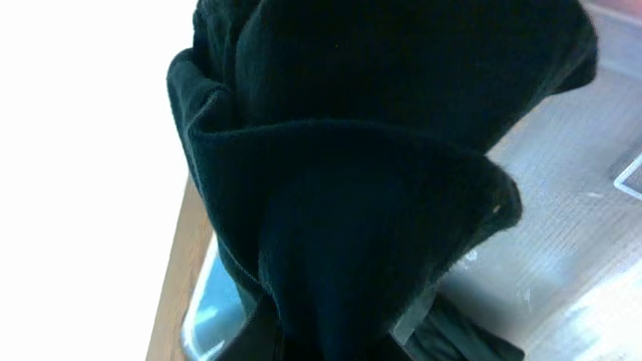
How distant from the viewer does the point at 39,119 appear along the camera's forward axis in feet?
1.023

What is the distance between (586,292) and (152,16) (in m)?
0.445

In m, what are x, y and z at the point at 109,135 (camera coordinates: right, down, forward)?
(-0.238, -0.050, 0.369)

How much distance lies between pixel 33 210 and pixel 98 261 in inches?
5.41

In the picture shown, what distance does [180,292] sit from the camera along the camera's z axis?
1.899 ft

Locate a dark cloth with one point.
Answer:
(341,201)

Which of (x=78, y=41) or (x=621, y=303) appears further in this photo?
(x=78, y=41)

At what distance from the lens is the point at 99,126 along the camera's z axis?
35.5 cm

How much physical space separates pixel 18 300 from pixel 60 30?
1.145 feet

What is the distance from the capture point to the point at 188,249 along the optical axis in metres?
0.536

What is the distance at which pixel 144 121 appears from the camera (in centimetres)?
39.0

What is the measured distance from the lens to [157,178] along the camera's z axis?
45.5cm

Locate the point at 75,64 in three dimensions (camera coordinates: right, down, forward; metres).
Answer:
(-0.230, -0.109, 0.306)

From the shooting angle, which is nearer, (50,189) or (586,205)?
(586,205)

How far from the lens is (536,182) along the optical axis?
0.773 ft

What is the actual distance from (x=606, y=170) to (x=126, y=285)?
0.633 m

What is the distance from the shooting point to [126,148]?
15.49 inches

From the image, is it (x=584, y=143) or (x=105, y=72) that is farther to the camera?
(x=105, y=72)
